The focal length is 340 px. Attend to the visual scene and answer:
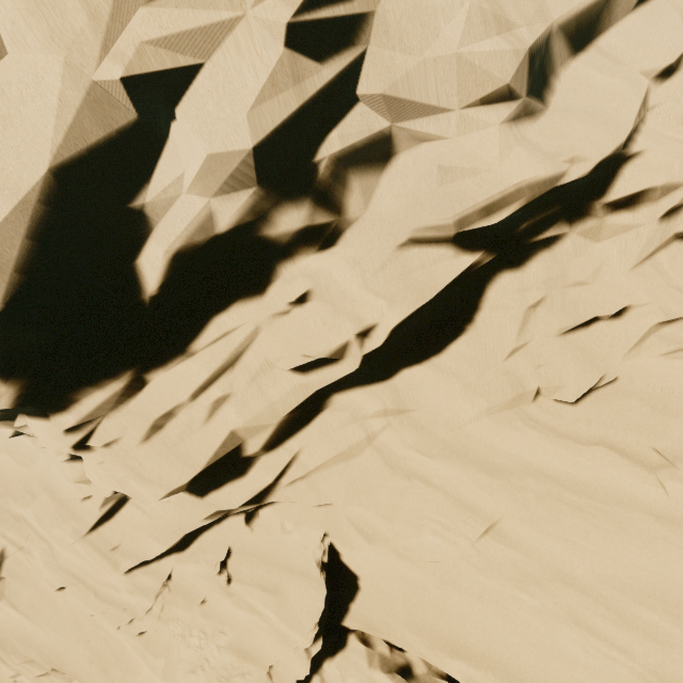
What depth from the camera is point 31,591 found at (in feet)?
42.4

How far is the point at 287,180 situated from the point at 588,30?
5.96m

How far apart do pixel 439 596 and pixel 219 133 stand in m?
10.6

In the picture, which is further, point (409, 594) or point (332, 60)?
point (409, 594)

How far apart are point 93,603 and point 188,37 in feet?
51.4

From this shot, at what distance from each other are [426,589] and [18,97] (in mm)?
11891

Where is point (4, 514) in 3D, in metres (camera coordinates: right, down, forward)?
(-13.57, 6.99, 13.77)

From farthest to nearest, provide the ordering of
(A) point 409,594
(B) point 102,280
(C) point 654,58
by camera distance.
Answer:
(A) point 409,594 → (C) point 654,58 → (B) point 102,280

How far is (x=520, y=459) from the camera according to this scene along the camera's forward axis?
28.2 feet

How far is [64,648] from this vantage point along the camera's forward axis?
39.6ft

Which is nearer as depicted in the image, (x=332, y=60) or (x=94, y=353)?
(x=332, y=60)

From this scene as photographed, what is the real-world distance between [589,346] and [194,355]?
9027 millimetres

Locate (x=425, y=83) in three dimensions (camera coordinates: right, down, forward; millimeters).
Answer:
(1197, -3682, 4879)

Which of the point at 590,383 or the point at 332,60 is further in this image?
the point at 590,383

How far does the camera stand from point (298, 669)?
870 cm

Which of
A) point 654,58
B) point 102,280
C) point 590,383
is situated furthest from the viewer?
point 590,383

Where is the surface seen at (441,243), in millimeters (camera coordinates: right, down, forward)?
(1799, -1760, 6156)

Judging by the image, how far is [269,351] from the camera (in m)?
7.18

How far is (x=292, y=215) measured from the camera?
19.1ft

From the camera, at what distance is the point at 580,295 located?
7602 millimetres

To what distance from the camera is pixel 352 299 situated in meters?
6.59

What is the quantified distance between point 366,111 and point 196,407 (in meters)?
6.32

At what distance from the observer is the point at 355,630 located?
1017cm
